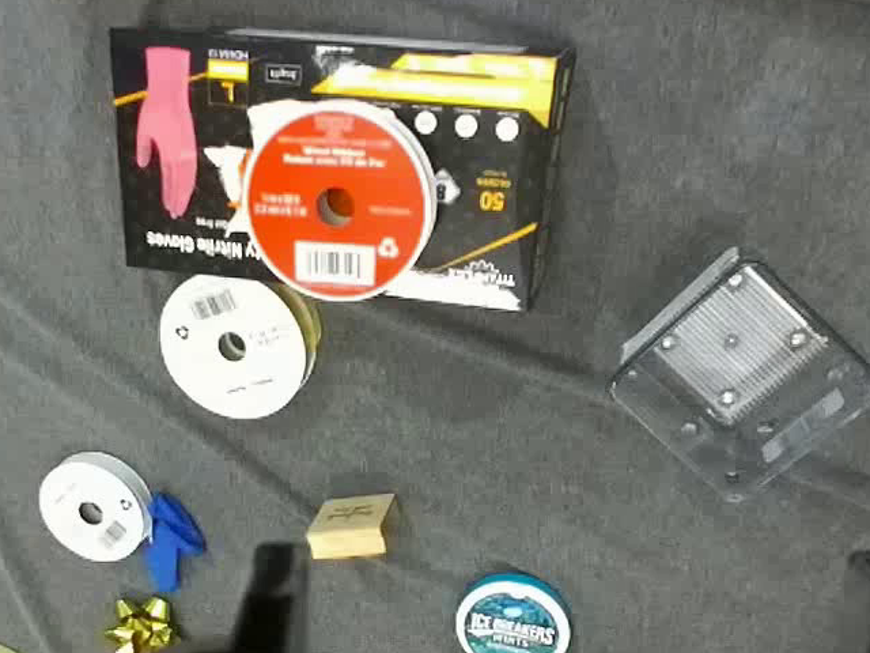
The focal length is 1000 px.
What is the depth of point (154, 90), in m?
0.551
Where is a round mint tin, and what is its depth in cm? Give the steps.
Pixel: (510, 623)
Edge pixels: (456, 626), (568, 626)
Apparent size = 568 − 456 = 112 px
Physical size ≈ 7.8 cm
Distance = focal length × physical size ÷ apparent size = 1000 × 7.8 ÷ 112 = 69.6 cm
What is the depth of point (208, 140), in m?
0.552
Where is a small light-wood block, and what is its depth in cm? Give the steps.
Pixel: (347, 535)
Edge pixels: (308, 529), (382, 524)
Apparent size = √((382 − 308)² + (529 − 524)²) = 74 px
Physical size ≈ 5.2 cm
Distance = focal length × physical size ÷ apparent size = 1000 × 5.2 ÷ 74 = 70.3 cm
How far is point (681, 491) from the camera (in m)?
0.640
